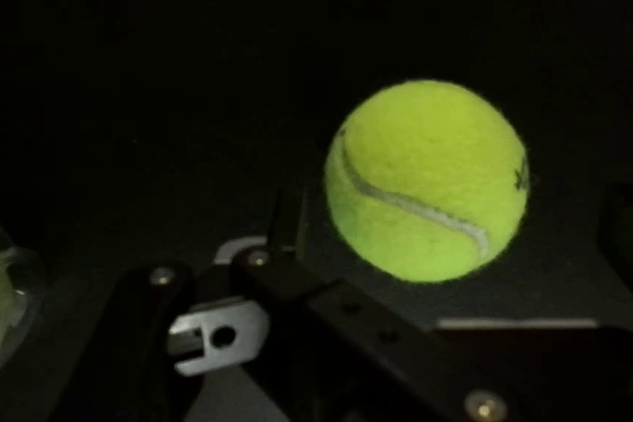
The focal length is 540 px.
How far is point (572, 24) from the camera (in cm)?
22.2
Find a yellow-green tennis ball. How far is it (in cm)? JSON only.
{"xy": [426, 162], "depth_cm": 15.5}
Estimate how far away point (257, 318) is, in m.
0.111
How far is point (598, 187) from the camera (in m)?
0.234
